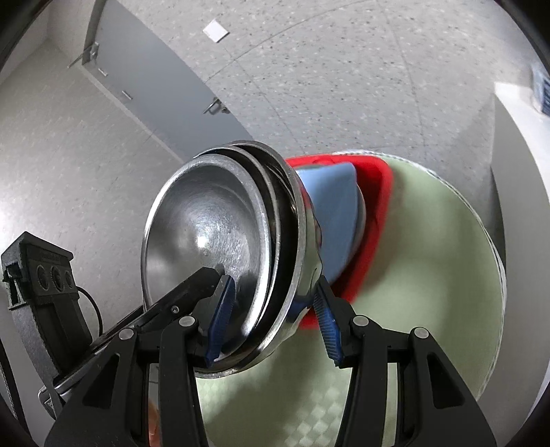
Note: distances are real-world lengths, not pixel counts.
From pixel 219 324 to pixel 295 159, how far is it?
0.878 ft

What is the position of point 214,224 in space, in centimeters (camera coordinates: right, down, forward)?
(-4.3, -0.3, 15.9)

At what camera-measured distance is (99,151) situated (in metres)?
1.146

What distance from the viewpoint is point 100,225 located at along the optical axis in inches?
48.83

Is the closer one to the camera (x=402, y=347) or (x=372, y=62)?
(x=402, y=347)

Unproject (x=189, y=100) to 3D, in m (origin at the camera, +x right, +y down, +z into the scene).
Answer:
(-0.474, -0.739, 1.008)

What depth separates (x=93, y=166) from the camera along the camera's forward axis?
3.717ft

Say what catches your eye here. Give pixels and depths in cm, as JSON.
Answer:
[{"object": "bin", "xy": [378, 213], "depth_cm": 18.5}]

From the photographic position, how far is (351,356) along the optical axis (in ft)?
0.204

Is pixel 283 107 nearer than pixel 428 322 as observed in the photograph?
No

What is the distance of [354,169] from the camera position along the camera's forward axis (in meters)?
0.209

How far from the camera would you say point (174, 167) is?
5.341 ft

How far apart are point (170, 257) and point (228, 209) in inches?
2.83

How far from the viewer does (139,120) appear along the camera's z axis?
1305mm

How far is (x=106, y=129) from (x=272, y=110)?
133.2cm

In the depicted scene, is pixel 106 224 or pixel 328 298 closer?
pixel 328 298

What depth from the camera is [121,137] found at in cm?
124.6

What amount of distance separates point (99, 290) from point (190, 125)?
1.445 metres
